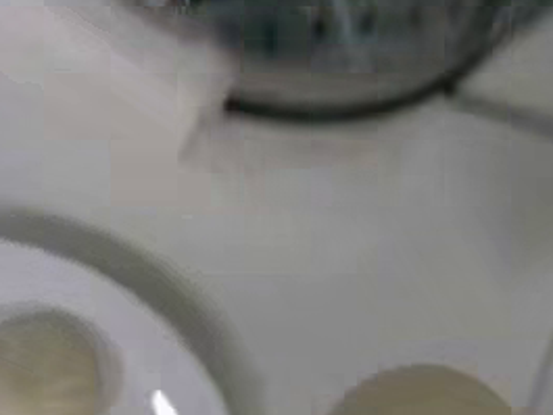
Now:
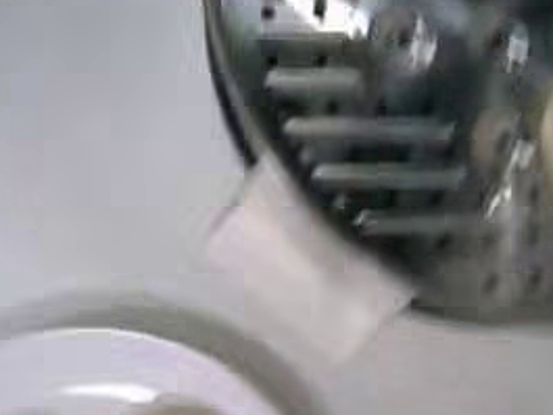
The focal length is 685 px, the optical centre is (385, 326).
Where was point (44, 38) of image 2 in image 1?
out of view
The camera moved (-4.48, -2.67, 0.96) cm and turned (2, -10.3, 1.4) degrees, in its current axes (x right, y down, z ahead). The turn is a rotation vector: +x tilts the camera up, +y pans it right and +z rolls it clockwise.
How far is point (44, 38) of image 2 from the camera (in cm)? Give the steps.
In image 1: out of view, so can't triangulate
Depth by eye: about 43.8 cm
